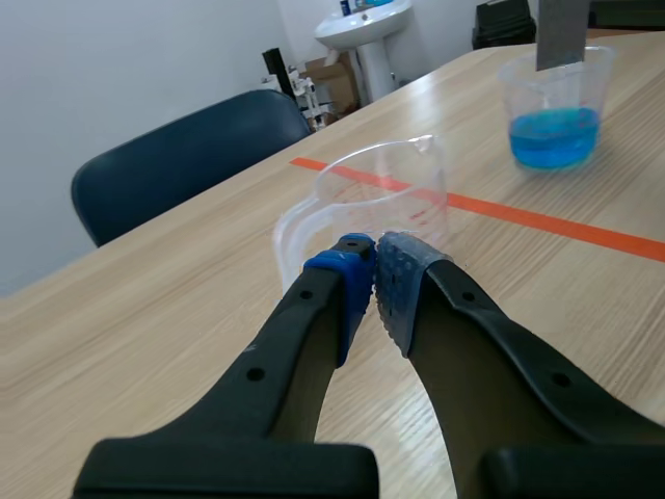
- the surface at x=464, y=163 observed depth: 44.1 centimetres
- the surface at x=364, y=69 rearward offset from the empty measuring cup at x=380, y=203: 217.4 centimetres
- camera range gap the surface at x=27, y=270 over the surface at x=117, y=281: 141.5 centimetres
